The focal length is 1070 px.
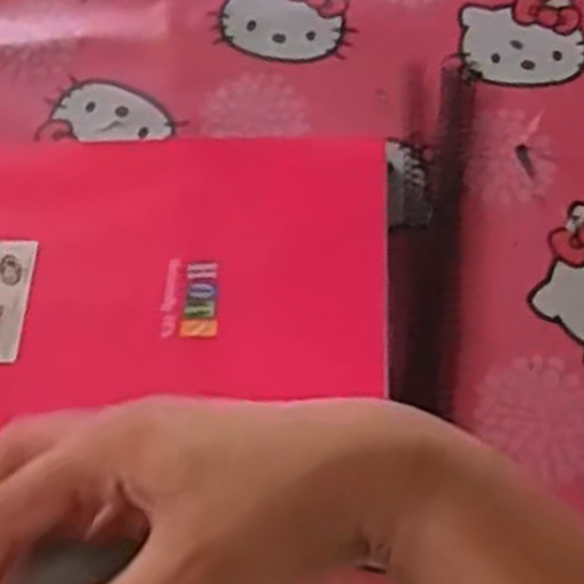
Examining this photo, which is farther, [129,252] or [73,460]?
[129,252]

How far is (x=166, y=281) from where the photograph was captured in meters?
0.581

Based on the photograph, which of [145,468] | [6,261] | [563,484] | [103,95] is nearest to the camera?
[145,468]

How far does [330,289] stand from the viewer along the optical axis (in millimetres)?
571

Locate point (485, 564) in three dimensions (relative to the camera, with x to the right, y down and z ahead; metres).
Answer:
(0.055, 0.078, 0.309)

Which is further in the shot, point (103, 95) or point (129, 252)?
point (103, 95)

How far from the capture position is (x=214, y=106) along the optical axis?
0.658m

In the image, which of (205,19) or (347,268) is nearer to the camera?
(347,268)

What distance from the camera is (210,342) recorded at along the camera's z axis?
56.4 centimetres

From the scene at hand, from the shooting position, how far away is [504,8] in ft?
2.205

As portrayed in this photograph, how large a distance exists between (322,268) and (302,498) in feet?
0.917

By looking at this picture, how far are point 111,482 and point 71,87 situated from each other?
406 millimetres

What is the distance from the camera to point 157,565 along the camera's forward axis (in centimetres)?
30.5

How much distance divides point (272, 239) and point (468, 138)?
5.37 inches

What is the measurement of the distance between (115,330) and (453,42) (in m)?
0.279

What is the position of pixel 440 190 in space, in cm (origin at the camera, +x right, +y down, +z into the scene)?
(8.6, -5.9, 61.4)

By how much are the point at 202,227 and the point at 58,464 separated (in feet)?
0.945

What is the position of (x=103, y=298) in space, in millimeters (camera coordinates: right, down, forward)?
(-100, 3, 580)

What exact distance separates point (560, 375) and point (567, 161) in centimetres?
13.4

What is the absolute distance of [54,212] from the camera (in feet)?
2.017

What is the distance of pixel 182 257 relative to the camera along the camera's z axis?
23.18 inches

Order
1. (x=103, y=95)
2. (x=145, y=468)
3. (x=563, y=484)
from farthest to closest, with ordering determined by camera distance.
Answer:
(x=103, y=95), (x=563, y=484), (x=145, y=468)

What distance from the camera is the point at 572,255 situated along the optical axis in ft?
1.942
